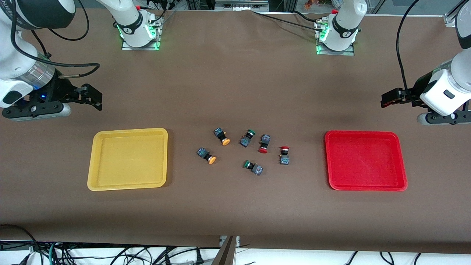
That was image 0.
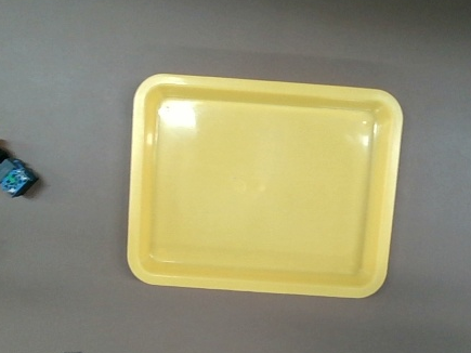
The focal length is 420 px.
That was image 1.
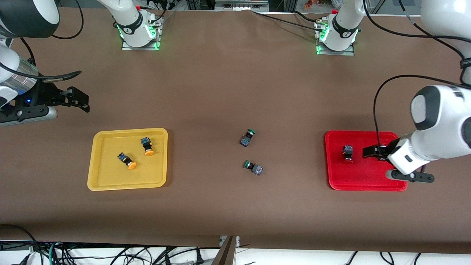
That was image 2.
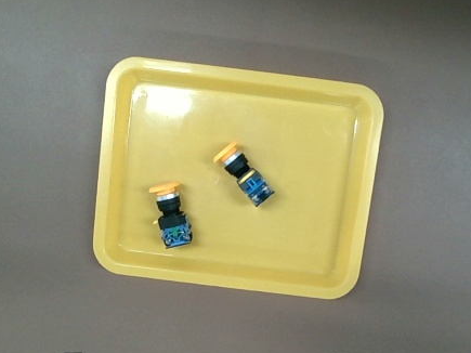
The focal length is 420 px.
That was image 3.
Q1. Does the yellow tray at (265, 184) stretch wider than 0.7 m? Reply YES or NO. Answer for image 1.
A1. NO.

